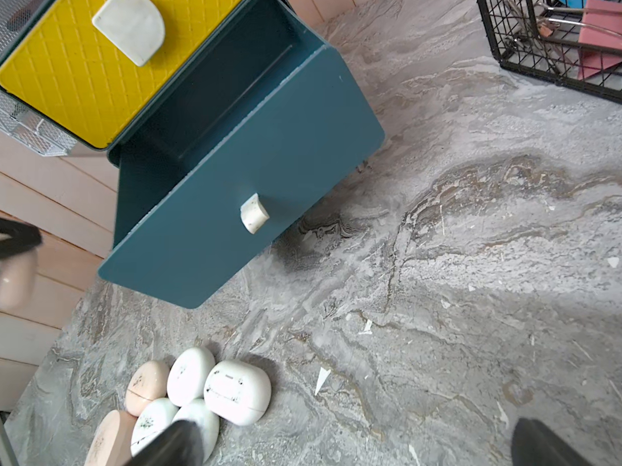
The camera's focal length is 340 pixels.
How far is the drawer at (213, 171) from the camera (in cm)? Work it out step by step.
True size ≈ 18.4 cm
Edge pixels: (105, 278), (336, 51)
Size in the image = √((336 − 105)² + (278 − 51)²) = 324 px
Depth = focal length × true size / size in the image = 340 × 18.4 / 324 = 19.3 cm
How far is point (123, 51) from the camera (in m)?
0.23
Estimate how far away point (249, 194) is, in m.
0.21
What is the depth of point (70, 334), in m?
0.55
